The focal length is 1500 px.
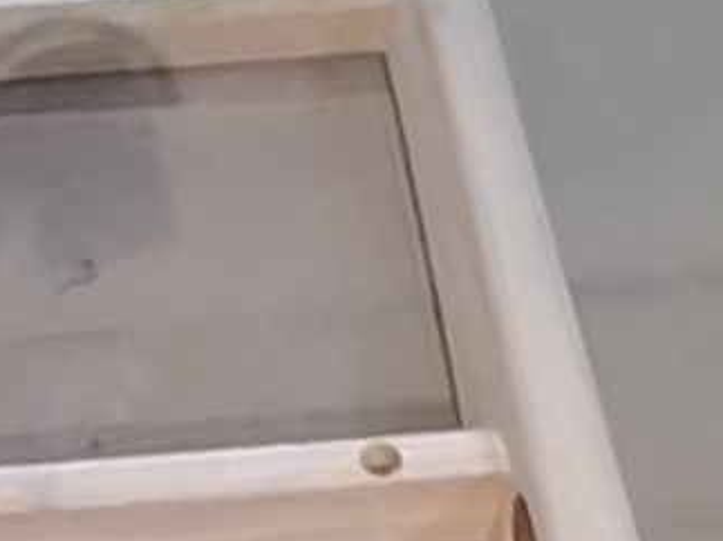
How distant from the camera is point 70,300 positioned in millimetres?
619

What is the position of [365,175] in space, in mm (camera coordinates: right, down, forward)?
(1, -40, 637)

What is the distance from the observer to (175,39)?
69.6cm

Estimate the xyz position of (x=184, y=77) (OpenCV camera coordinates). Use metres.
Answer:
(-0.084, -0.092, 0.710)

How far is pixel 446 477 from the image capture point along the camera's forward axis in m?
0.50

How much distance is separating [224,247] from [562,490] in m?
0.21

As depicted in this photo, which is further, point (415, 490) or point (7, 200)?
point (7, 200)

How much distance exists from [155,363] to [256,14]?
0.600 feet

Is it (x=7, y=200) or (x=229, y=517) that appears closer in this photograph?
(x=229, y=517)

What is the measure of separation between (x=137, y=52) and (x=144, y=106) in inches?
1.01

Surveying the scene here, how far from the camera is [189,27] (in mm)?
692

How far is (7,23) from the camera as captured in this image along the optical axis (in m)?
0.69

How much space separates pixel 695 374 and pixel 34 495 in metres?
0.26

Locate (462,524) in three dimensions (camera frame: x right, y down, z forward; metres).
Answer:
(0.035, 0.089, 0.525)

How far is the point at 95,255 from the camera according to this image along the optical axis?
63.5 cm

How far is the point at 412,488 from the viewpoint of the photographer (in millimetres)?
503

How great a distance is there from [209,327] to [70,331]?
58 mm

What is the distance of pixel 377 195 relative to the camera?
633 millimetres

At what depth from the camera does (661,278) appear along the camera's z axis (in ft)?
2.00

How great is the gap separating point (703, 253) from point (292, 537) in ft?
0.71
